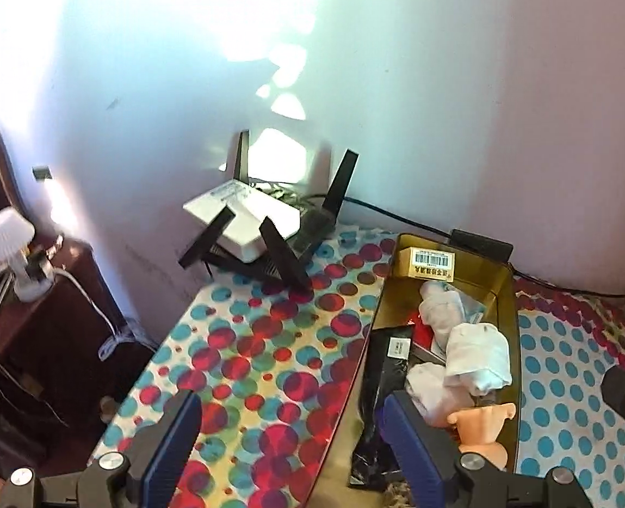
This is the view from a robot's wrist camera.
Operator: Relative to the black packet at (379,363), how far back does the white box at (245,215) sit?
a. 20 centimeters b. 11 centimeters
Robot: b
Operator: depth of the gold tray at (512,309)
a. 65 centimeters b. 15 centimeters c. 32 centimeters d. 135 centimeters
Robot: c
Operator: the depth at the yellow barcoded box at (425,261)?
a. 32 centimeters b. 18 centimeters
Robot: a
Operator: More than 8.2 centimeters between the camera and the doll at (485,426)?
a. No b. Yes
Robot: b
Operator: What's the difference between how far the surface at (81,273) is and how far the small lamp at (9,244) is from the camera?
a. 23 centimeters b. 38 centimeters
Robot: a
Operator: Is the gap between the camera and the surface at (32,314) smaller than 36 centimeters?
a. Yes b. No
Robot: b
